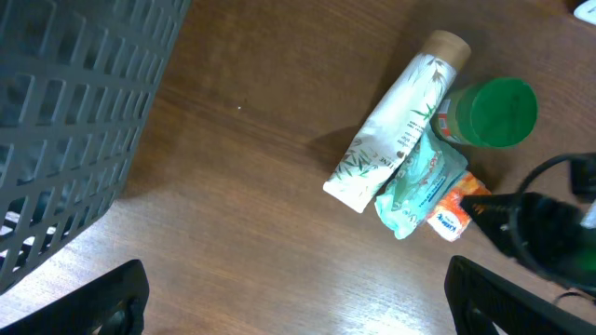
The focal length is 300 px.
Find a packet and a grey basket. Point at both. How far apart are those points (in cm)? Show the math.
Packet: at (431, 170), depth ~ 32.4 cm
Grey basket: at (86, 47), depth ~ 17.6 cm
Offset across the image ~ 27.7 cm
Depth offset = 32.4 - 17.6 = 14.8 cm
Distance = sqrt(offset across the image**2 + depth offset**2) = sqrt(27.7**2 + 14.8**2) = 31.4 cm
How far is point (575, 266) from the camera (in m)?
0.25
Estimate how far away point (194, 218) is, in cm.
37.0
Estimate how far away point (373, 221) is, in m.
0.38
